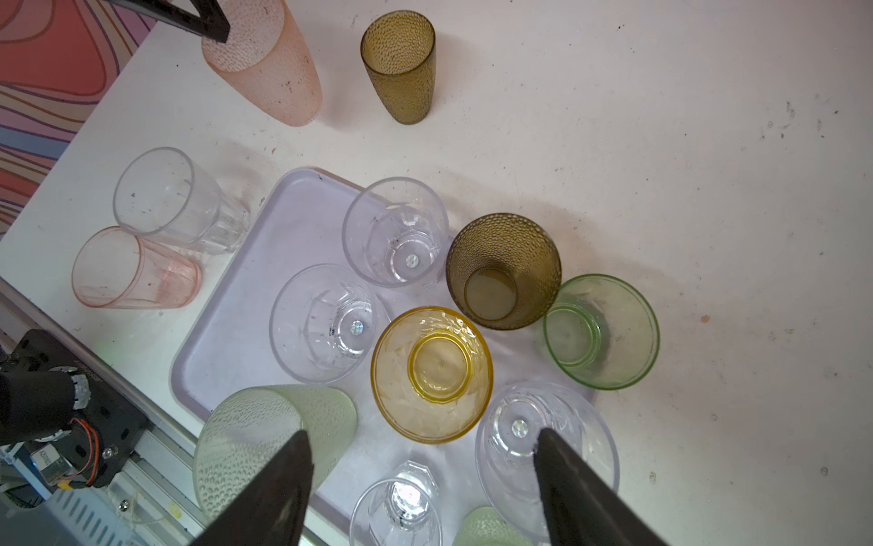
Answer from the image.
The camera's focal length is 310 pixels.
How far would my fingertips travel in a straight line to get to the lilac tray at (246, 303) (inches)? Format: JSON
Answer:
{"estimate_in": 12.2}
